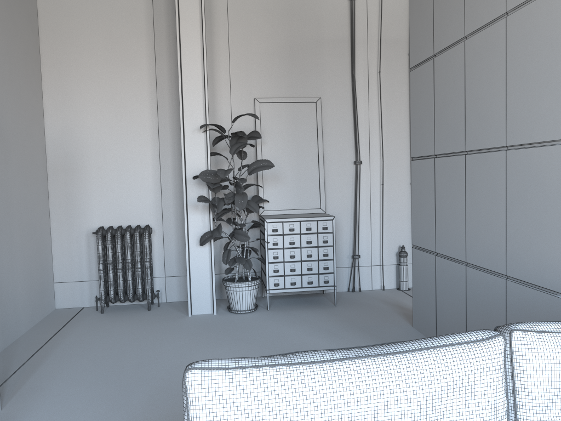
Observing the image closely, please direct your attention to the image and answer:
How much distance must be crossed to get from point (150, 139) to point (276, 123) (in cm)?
153

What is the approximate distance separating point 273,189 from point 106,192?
1.98 meters

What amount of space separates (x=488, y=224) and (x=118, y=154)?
4.21 m

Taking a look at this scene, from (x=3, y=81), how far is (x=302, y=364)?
14.6 feet

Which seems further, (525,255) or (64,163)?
(64,163)

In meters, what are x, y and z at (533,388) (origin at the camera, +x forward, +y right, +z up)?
(1.54, 0.80, -0.56)

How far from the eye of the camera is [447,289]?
391 centimetres

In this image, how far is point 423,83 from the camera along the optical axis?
4215 mm

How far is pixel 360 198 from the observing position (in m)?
6.15

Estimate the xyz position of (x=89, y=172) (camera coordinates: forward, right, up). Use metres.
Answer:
(5.72, -2.25, 0.44)

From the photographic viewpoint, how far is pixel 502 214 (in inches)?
123

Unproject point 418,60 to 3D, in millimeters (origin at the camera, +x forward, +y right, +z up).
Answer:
(4301, 1224, 1326)

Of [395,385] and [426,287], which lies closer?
[395,385]

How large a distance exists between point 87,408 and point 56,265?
2987 millimetres

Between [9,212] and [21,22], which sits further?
[21,22]

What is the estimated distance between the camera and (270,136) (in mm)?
5900

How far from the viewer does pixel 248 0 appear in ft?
19.1

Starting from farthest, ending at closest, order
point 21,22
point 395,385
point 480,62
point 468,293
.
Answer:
1. point 21,22
2. point 468,293
3. point 480,62
4. point 395,385

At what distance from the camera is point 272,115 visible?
5.91 metres

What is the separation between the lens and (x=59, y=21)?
558 centimetres

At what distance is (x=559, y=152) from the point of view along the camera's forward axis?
258 cm

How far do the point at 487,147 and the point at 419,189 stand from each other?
116 cm

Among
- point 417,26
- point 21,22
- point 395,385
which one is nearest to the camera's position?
point 395,385
